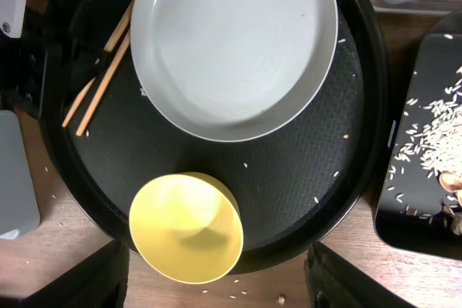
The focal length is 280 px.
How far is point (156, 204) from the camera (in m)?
0.307
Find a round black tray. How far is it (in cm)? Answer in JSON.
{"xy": [275, 169], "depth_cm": 28.7}
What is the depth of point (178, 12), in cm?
26.6
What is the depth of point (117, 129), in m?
0.322
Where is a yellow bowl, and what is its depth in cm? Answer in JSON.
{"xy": [186, 229], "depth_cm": 32.3}
